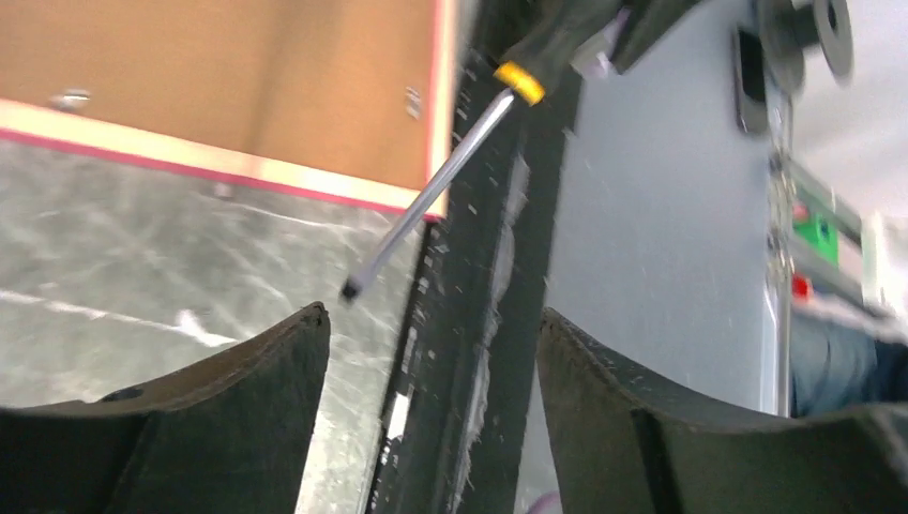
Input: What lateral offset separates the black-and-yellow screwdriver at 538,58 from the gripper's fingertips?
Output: Just about 32 millimetres to the right.
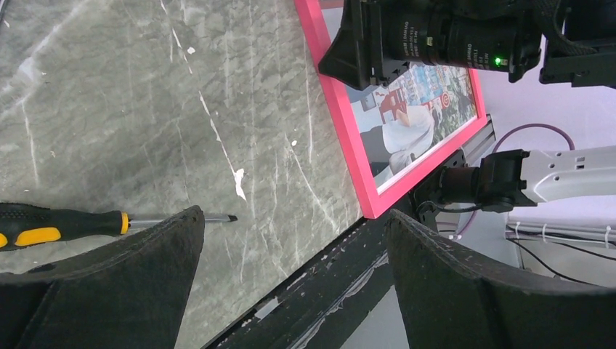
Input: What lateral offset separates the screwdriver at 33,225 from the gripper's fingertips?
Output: Just about 168 millimetres to the left.
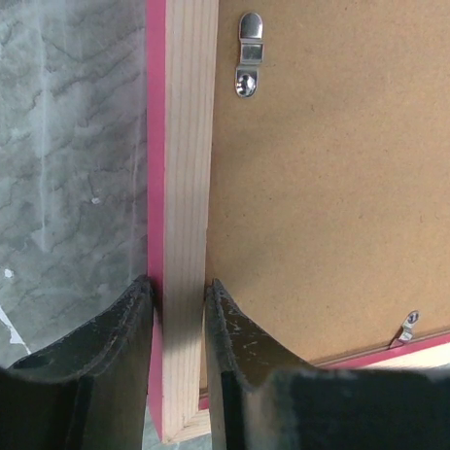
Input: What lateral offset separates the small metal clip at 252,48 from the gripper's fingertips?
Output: Just about 22 millimetres to the right.
